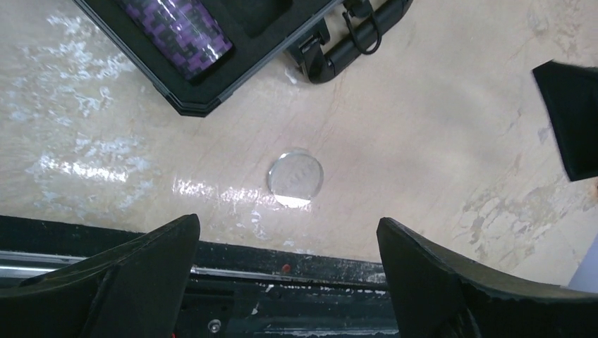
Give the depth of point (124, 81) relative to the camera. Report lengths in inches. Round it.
Around 9 inches.
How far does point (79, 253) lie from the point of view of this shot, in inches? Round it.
Approximately 10 inches.
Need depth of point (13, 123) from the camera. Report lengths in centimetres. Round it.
Maybe 21 centimetres.
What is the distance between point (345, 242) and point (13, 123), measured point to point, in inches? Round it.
approx 13 inches
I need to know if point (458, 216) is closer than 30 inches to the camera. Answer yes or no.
Yes.
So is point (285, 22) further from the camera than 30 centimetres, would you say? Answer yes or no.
No.
